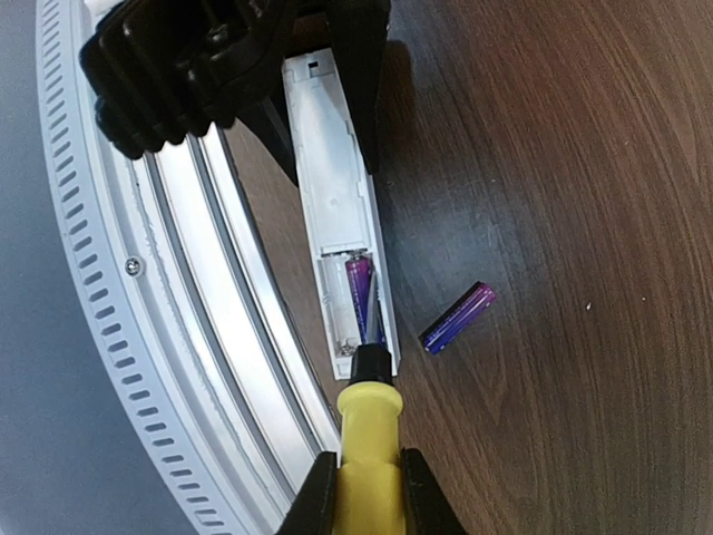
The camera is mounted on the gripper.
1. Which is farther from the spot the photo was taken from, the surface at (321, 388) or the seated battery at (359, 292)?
the surface at (321, 388)
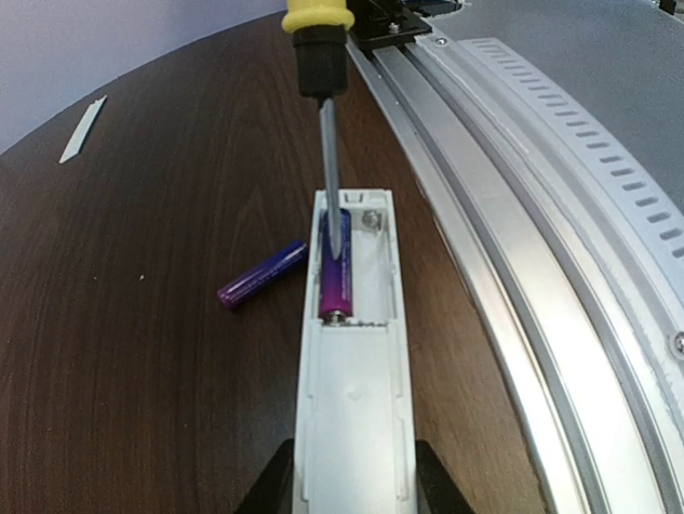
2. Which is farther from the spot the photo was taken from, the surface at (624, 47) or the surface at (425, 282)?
the surface at (624, 47)
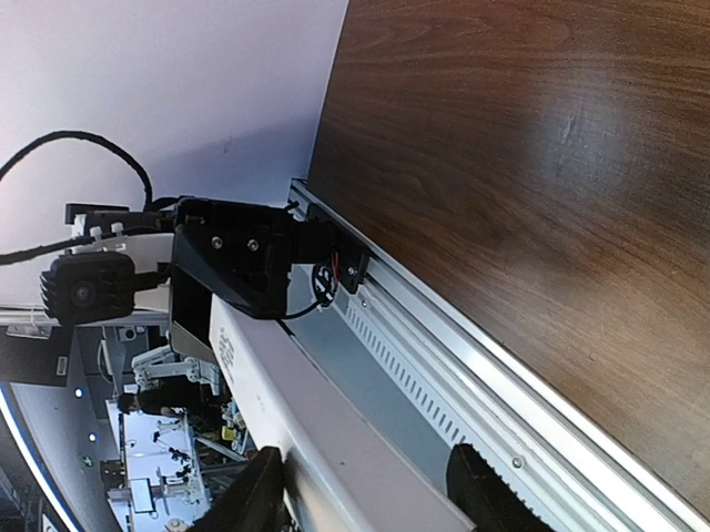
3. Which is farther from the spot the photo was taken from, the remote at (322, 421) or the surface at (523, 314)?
the surface at (523, 314)
